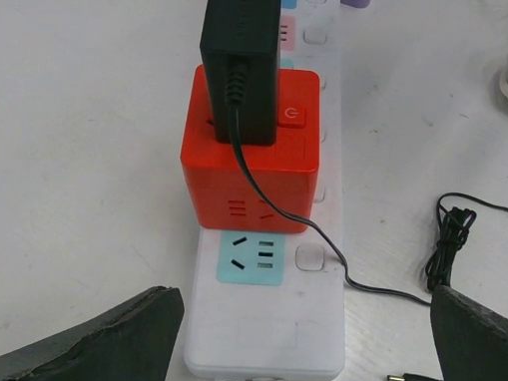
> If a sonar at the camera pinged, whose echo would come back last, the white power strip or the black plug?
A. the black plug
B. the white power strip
B.
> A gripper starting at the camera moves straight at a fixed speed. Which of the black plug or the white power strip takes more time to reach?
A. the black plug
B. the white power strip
B.
